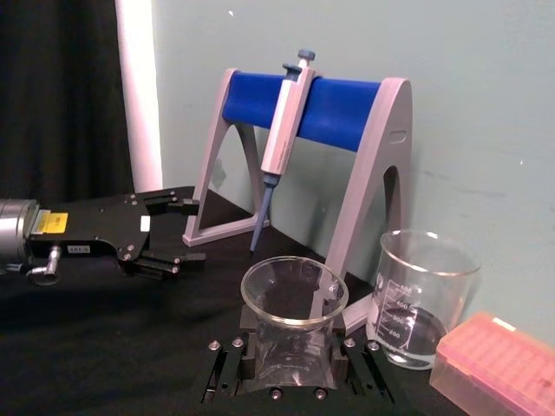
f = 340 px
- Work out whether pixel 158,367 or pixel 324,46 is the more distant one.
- Between pixel 324,46 and pixel 158,367, the one that lies farther from the camera is pixel 324,46.
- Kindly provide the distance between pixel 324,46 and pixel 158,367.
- Measured in 3D, the distance from pixel 324,46 to pixel 158,367 is 448 millimetres.
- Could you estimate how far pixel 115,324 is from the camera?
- The z-distance from the camera to pixel 115,324 is 375 millimetres.
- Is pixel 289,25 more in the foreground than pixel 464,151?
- No.
